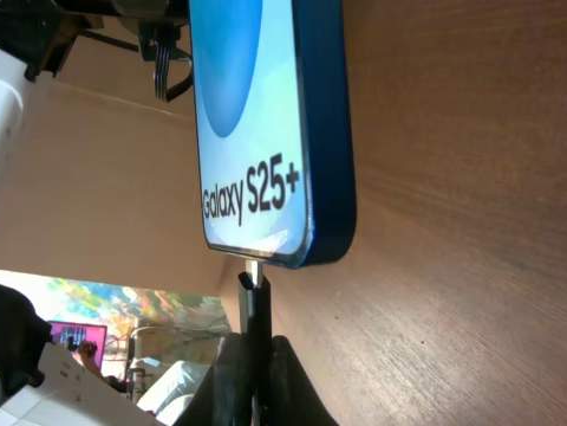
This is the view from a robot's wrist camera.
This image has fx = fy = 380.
Given 400mm, is the surface at column 163, row 39 nearer the camera than that? (Y/N)
Answer:
Y
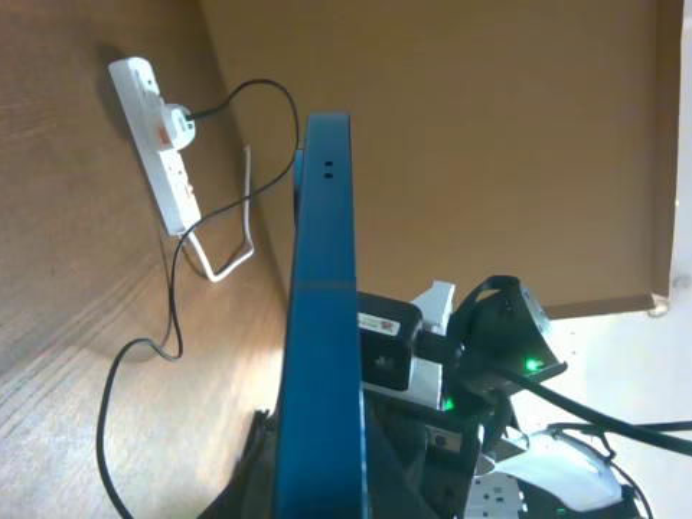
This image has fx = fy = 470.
Given 700mm, is the surface at column 35, row 482 nearer the camera than that? (Y/N)
Answer:
Y
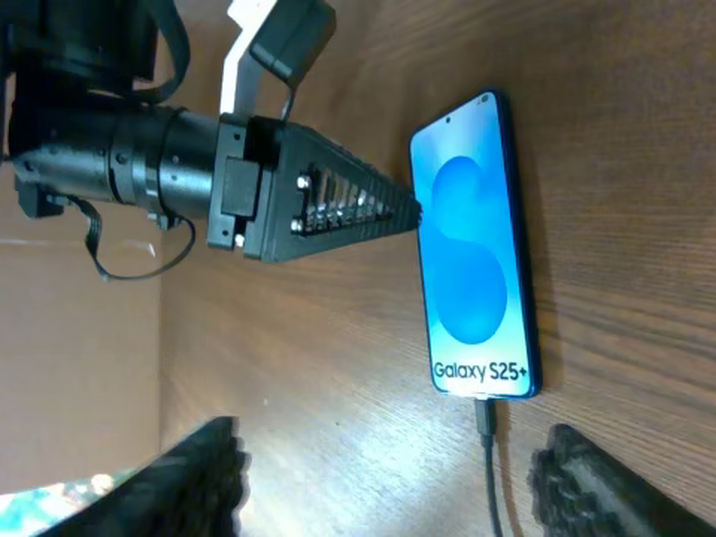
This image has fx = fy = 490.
Given 480mm, is the surface at column 297, row 193 nearer the camera than that? (Y/N)
Answer:
Y
